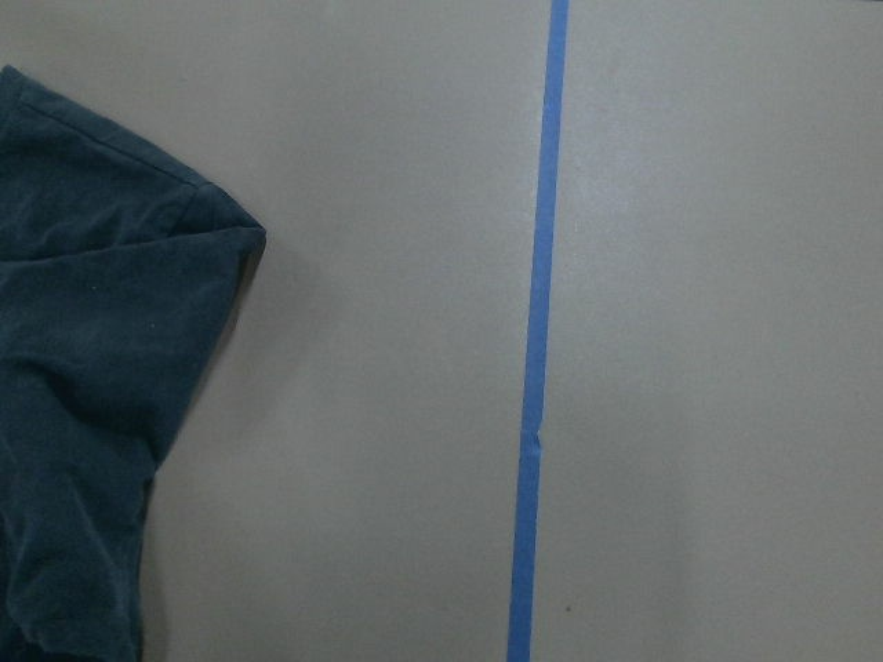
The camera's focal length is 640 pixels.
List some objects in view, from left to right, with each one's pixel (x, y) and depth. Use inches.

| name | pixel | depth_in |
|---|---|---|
| dark blue cloth | [122, 264] | 12.7 |
| blue tape strip | [523, 564] | 11.4 |

